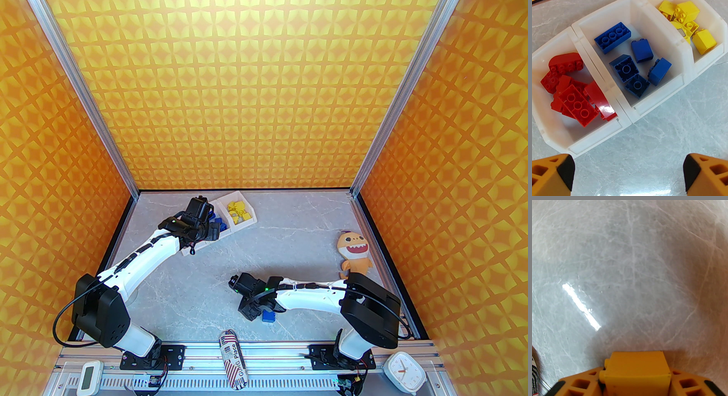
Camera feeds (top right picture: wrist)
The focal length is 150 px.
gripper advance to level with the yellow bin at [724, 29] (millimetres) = 181
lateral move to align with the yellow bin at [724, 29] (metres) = right 0.201
